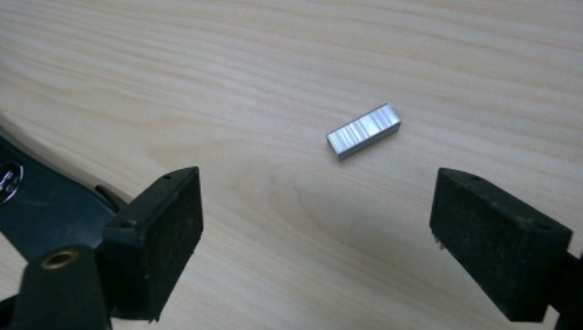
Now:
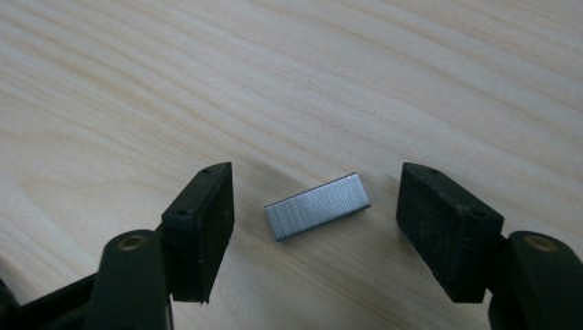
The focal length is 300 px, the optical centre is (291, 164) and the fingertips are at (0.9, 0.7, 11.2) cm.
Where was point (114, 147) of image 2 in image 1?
[212, 120]
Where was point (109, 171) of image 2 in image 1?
[210, 136]
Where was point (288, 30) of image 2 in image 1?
[323, 27]
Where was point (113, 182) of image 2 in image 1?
[213, 142]
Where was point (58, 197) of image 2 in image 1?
[176, 158]
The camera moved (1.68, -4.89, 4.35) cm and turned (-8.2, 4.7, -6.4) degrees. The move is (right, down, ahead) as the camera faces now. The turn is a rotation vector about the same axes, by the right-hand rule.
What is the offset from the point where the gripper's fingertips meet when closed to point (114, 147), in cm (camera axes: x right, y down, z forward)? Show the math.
Match in image 1: (212, 120)
Lens distortion: small
With the camera's turn undone = (212, 120) rotated by (8.2, -4.7, 6.4) degrees = (190, 63)
Shift in y = 63 - 147 = -84 px
Pixels from centre = 63 - 164 = -101 px
Depth = (focal length * move down - pixels from centre * move ahead) / shift = (300 * (-4.89) - (-101) * 4.35) / (-84) = (-1467 - (-439.35)) / (-84) = -1027.65 / (-84) = 12.2 cm
Right of the camera = (x - centre x) * depth / focal length = (114 - 291) * 12.2 / 300 = -7.2 cm
Down from the camera = (y - centre y) * depth / focal length = (147 - 164) * 12.2 / 300 = -0.7 cm
From the fingertips = (right, down, depth) - fingertips = (-7.2, -0.7, 12.2) - (0.9, 0.7, 11.2) = (-8.1, -1.4, 1.0) cm
Would the fingertips close on that exact spot? no
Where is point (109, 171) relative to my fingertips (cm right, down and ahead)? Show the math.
Match in image 1: (210, 136)
Lens distortion: small
With the camera's turn undone = (210, 136) rotated by (8.2, -4.7, 6.4) degrees = (187, 80)
Shift in y = 80 - 171 = -91 px
Pixels from centre = 80 - 164 = -84 px
Depth = (focal length * move down - pixels from centre * move ahead) / shift = (300 * (-4.89) - (-84) * 4.35) / (-91) = (-1467 - (-365.4)) / (-91) = -1101.6 / (-91) = 12.1 cm
Right of the camera = (x - centre x) * depth / focal length = (109 - 291) * 12.1 / 300 = -7.3 cm
Down from the camera = (y - centre y) * depth / focal length = (171 - 164) * 12.1 / 300 = 0.3 cm
From the fingertips = (right, down, depth) - fingertips = (-7.3, 0.3, 12.1) - (0.9, 0.7, 11.2) = (-8.2, -0.4, 0.9) cm
Would the fingertips close on that exact spot? no
